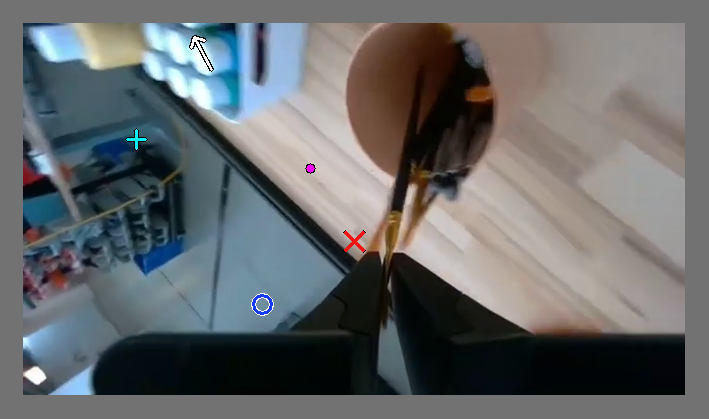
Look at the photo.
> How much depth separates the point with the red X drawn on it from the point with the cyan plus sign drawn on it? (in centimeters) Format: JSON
{"value_cm": 237.0}
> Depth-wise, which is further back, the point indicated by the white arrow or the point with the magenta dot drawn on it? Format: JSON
{"value": "point with the magenta dot drawn on it"}
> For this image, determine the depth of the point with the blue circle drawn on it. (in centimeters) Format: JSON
{"value_cm": 295.4}
